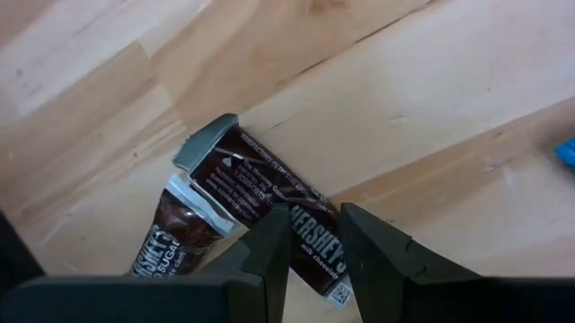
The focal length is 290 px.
Question: What depth would a depth sensor at the camera report for the dark bar @ <269, 197>?
Answer: 11 centimeters

Question: Is the distance from the camera to the spot at pixel <288, 285> greater than the distance to the spot at pixel <545, 223>? Write 1 for yes and 0 for no.
Answer: 1

Question: What is the depth value of the spot at pixel <512, 16>?
Answer: 9 centimeters

Question: Give me the direct distance from the spot at pixel <545, 223> to the spot at pixel <217, 245>.
Answer: 12 centimeters

Question: Quick one: depth of the spot at pixel <362, 160>?
Answer: 11 centimeters

